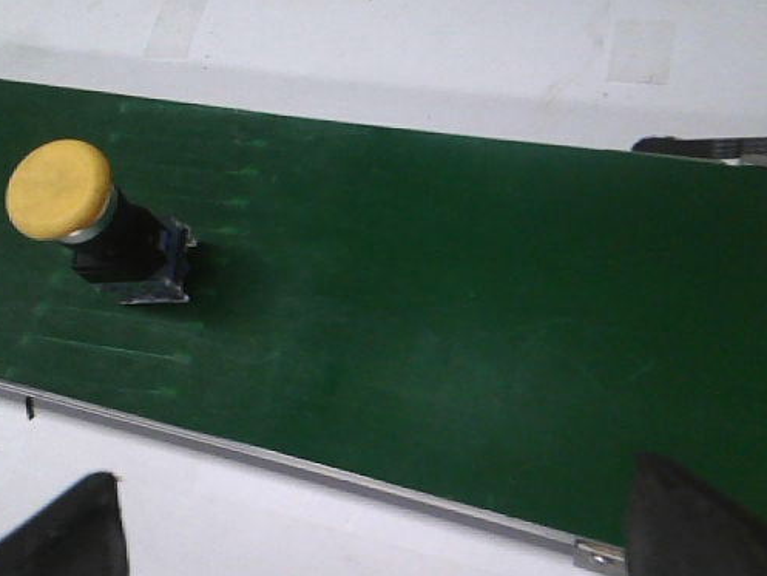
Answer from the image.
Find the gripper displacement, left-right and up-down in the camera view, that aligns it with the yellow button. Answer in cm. left 10.6cm, up 2.2cm
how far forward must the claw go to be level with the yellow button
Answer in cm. 15.1cm
